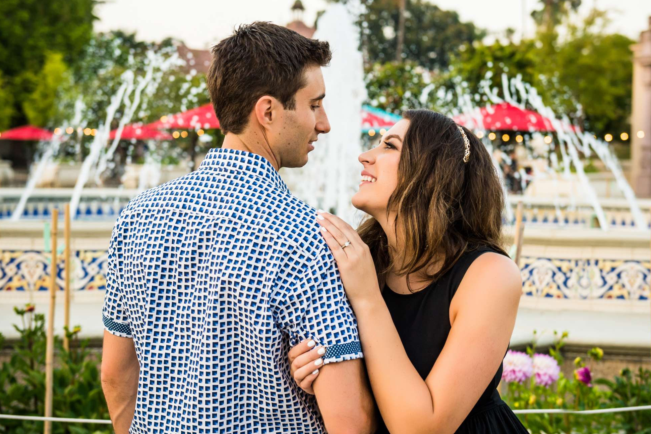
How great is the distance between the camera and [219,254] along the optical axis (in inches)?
64.8

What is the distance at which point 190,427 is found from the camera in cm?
173

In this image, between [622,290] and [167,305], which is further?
[622,290]

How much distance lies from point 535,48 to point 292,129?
36.4 metres

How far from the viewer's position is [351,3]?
120 ft

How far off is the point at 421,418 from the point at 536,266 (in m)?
5.64

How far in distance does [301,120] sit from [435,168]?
43 centimetres

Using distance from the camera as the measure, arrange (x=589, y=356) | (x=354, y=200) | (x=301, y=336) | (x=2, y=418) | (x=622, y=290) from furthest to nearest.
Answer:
(x=622, y=290), (x=589, y=356), (x=2, y=418), (x=354, y=200), (x=301, y=336)

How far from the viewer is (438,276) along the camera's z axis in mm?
1996

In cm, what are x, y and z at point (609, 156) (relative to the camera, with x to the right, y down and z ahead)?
(785, -166, 1948)

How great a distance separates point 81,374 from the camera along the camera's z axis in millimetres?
4175

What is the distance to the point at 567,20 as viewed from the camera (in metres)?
36.0

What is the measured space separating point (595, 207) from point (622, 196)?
13.1m

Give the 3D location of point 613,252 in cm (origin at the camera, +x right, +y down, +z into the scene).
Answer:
(281, 35, 689)

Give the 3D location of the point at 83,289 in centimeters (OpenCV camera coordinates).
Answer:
(-245, 73, 726)

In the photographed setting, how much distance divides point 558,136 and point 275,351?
22.4 m

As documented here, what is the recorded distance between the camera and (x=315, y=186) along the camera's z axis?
13665 millimetres

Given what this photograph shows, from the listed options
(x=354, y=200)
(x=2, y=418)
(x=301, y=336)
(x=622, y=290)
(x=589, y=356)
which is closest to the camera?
(x=301, y=336)

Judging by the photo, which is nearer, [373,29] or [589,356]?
[589,356]

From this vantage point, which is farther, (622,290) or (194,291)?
(622,290)

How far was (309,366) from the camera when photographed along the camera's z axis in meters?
1.59

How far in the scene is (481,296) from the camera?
6.02ft

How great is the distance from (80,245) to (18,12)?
130ft
